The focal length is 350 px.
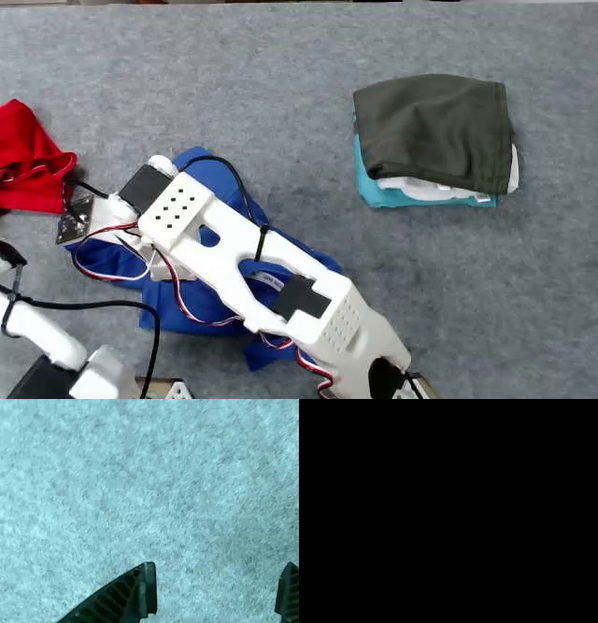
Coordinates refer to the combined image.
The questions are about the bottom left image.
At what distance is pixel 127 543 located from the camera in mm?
198

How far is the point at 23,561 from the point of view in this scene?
20.7 cm

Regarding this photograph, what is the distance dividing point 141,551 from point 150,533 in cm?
1.3

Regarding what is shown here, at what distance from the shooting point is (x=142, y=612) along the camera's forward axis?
4.74 inches

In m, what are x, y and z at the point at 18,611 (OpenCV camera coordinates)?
(-0.080, 0.062, 0.216)

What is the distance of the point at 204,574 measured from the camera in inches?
7.76

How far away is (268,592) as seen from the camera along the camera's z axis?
0.643 ft

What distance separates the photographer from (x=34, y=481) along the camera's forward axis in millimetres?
194

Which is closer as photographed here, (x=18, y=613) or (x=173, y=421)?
(x=173, y=421)

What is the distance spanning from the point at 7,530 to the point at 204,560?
0.12 metres

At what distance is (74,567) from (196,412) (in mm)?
111

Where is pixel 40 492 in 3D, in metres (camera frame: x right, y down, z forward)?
(-0.061, -0.010, 0.196)

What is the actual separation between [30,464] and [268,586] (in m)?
0.15

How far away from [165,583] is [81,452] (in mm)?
88

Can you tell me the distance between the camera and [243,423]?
0.17 metres

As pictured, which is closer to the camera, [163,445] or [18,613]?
[163,445]

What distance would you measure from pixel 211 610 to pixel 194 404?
0.12 m

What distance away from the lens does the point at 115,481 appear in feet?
0.62

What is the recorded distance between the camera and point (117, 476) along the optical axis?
0.19 m

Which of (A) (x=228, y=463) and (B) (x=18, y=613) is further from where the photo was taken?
(B) (x=18, y=613)

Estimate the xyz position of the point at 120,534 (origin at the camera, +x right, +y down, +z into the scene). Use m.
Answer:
(-0.016, 0.013, 0.197)
